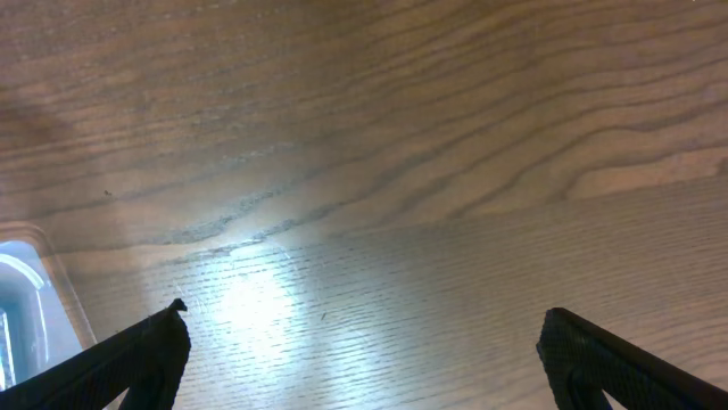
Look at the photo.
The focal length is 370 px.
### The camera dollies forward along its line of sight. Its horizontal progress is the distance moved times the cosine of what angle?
72 deg

